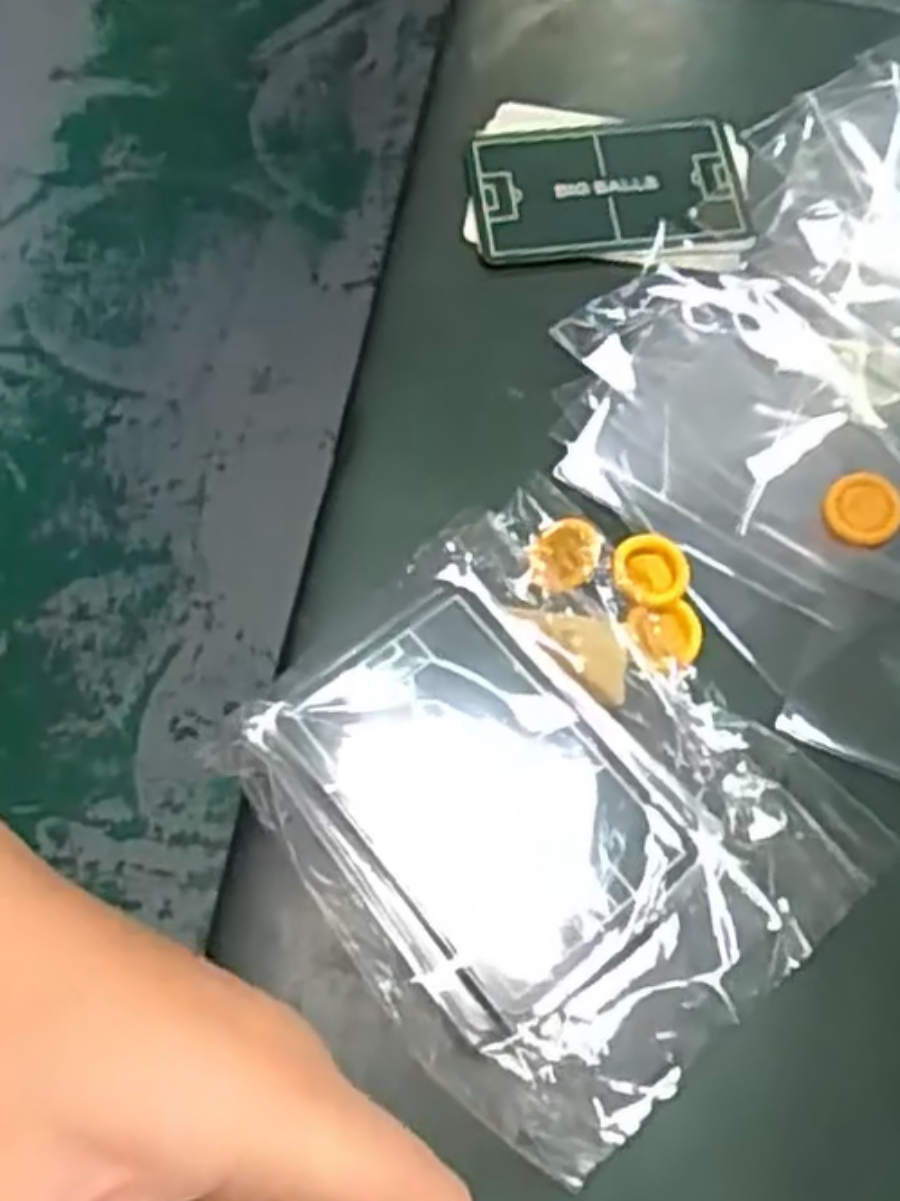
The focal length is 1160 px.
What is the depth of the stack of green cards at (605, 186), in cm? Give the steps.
Edges: (467, 184), (745, 188)
Real size ≈ 8.7 cm
Apparent size = √((745 − 467)² + (188 − 184)²) = 278 px
Depth = focal length × real size / apparent size = 1160 × 8.7 / 278 = 36.3 cm
